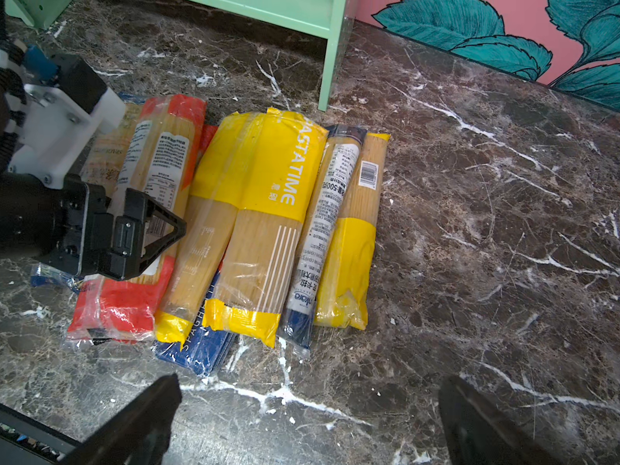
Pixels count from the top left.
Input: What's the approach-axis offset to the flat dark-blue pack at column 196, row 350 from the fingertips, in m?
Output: 0.135 metres
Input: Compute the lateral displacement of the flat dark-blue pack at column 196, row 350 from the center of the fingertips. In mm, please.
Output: left: 113 millimetres
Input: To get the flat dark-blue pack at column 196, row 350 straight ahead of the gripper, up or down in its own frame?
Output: down
